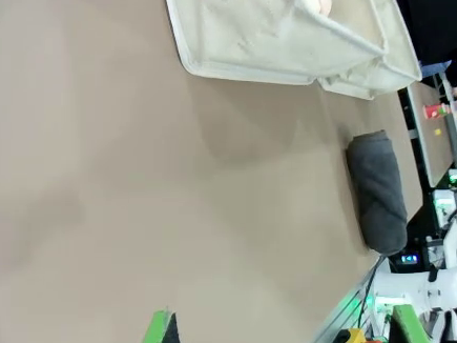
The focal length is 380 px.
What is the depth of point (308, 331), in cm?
45.2
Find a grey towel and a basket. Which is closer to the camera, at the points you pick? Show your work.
Grey towel: at (378, 190), depth: about 60.6 cm
Basket: at (257, 27), depth: about 30.8 cm
Depths: 30.8 < 60.6
Answer: basket
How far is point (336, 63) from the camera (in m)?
0.439
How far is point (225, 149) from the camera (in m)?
0.378
